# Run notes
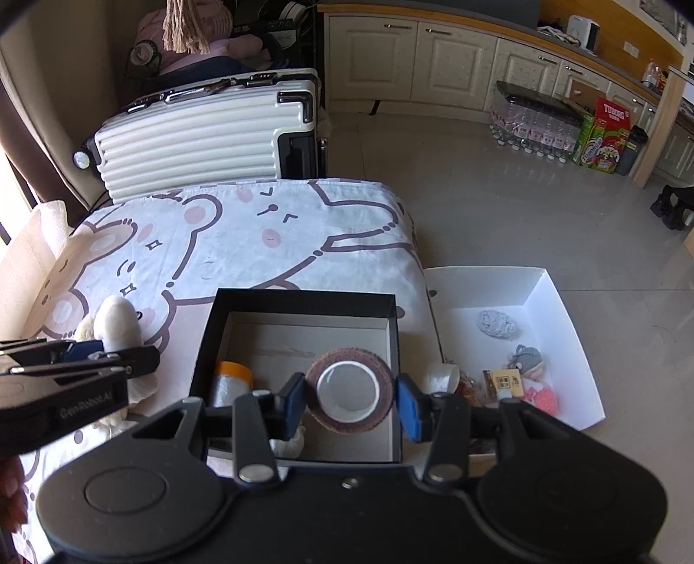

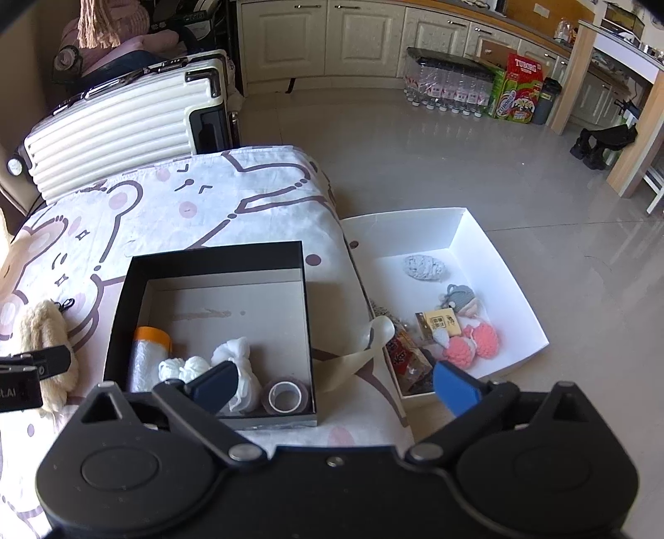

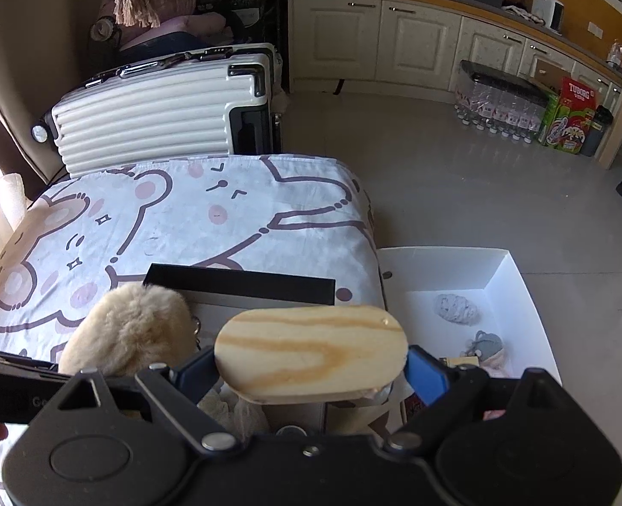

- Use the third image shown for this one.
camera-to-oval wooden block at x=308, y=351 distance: 12.6cm
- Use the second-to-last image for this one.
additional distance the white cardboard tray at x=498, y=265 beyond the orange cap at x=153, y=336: 21.9cm
